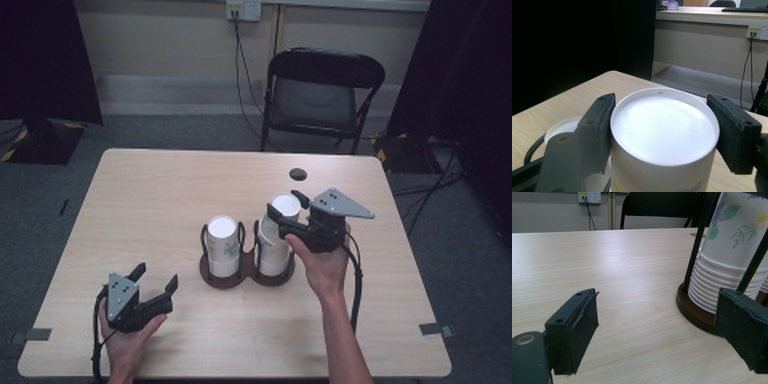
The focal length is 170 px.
- Tell me which of the top cup @ (664, 132) and pixel (669, 13) sits nearer to the lens.
[1] pixel (669, 13)
[2] the top cup @ (664, 132)
- 2
- What's the depth to pixel (686, 44)?
[1] 1549 millimeters
[2] 2610 millimeters
[3] 4397 millimeters
- 1
- So is pixel (637, 16) further from the camera than 600 millimeters, would you say?
[1] Yes
[2] No
- 1
- Determine the additional camera distance of pixel (707, 62) over pixel (678, 109).
[1] 1407 millimeters
[2] 3654 millimeters
[3] 873 millimeters
[4] 2268 millimeters
- 1
- Say whether pixel (584, 98) is located less than 300 millimeters from the camera that shot this.
[1] No
[2] Yes
- 1
- Report the depth value at pixel (761, 89).
[1] 1630 millimeters
[2] 883 millimeters
- 2
- What's the length of the vector from the top cup @ (664, 132) to pixel (637, 16)?
[1] 1339 millimeters
[2] 891 millimeters
- 1
